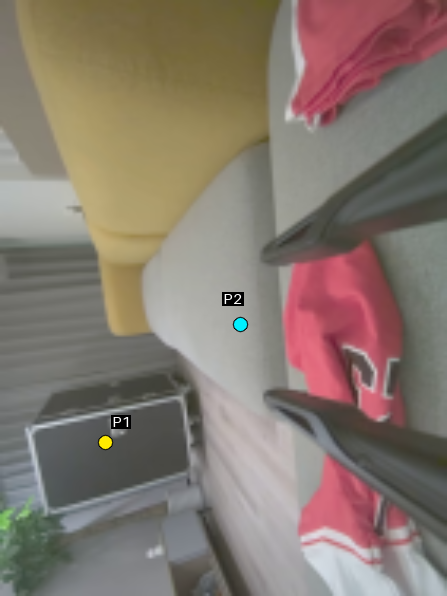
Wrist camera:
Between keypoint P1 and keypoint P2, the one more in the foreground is keypoint P2.
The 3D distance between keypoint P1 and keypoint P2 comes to 224.2 centimetres.
